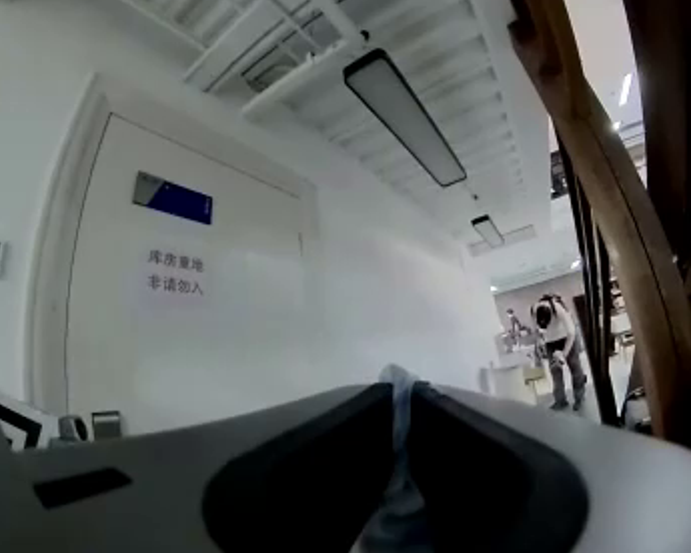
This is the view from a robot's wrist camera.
How much is the distance from the surface at (x=141, y=87) to the surface at (x=571, y=97)?
A. 56.7 cm B. 146.0 cm C. 91.0 cm D. 35.3 cm
B
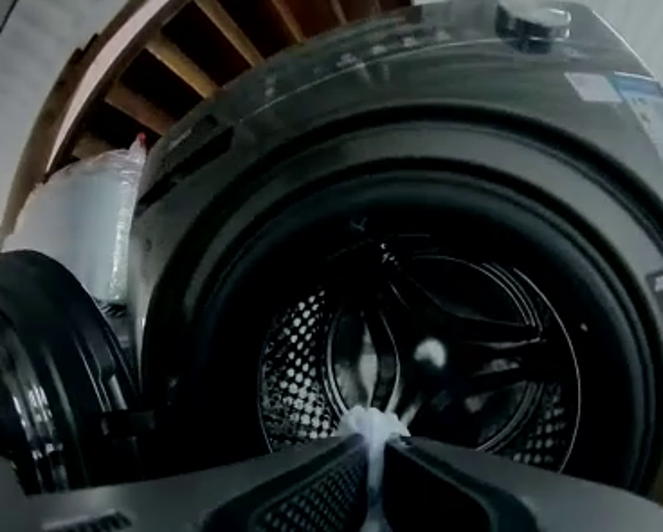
How much is the distance from the surface at (x=453, y=184) to the surface at (x=354, y=222)?
A. 7.5 cm B. 11.1 cm
A
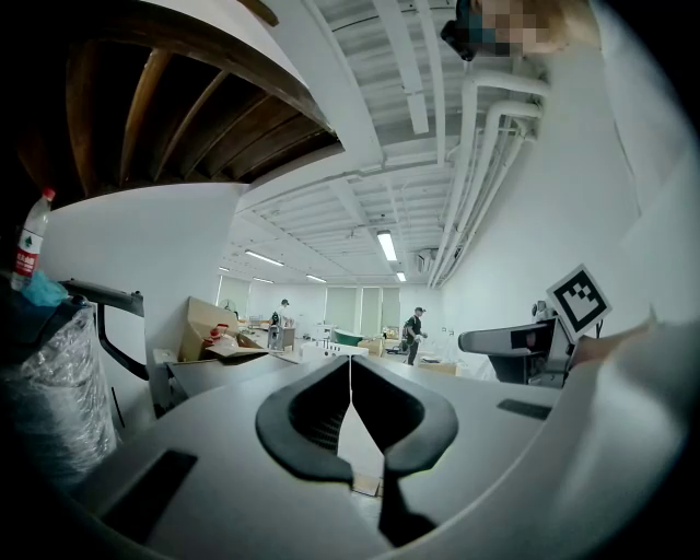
How much is the distance from the surface at (x=282, y=153) to the surface at (x=389, y=178)?
A. 53.6 cm B. 102.0 cm
B
